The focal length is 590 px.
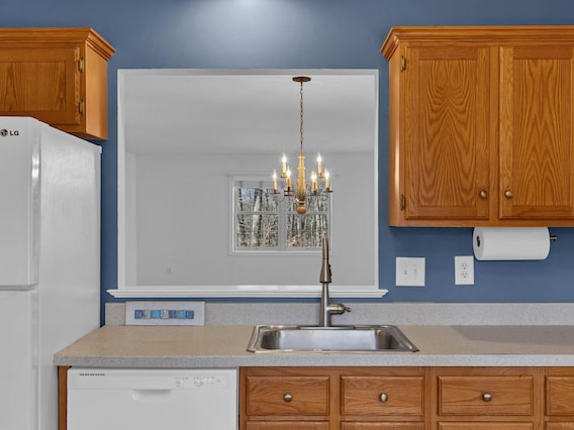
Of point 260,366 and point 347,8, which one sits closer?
point 260,366

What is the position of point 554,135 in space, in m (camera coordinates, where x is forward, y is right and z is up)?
(2.25, 1.02, 0.30)

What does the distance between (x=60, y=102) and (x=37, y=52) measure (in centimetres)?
21

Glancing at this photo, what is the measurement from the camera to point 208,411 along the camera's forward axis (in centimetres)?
195

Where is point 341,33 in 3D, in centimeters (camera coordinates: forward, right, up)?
(258, 24, 80)

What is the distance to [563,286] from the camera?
256 cm

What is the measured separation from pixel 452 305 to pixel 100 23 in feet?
6.46

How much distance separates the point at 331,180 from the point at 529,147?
5.02 m

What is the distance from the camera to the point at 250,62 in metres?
2.58

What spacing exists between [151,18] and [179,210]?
5.04m

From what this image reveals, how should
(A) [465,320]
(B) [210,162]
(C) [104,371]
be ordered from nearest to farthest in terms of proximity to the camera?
(C) [104,371] → (A) [465,320] → (B) [210,162]

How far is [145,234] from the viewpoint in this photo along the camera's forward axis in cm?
745

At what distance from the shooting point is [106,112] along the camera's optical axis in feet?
8.41

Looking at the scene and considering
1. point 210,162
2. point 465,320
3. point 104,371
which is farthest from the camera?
point 210,162

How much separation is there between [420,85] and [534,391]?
118 cm

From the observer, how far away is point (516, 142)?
2.25 meters

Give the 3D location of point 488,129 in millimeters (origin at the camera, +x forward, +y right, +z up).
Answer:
(2256, 775, 328)

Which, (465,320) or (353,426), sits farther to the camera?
(465,320)

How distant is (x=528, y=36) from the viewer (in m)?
2.25

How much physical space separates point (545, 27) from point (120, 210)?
1.90m

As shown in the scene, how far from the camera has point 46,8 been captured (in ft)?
8.38

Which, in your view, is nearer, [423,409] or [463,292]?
[423,409]

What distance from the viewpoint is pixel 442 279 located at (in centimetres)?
258
